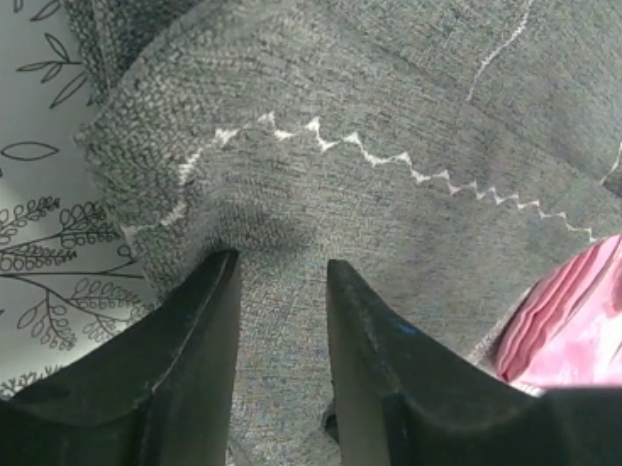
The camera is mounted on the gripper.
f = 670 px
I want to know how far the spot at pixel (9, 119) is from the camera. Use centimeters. 9.9
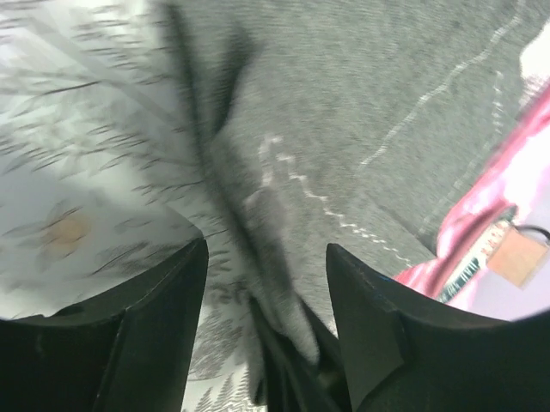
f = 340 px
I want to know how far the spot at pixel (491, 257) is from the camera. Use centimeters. 62.1
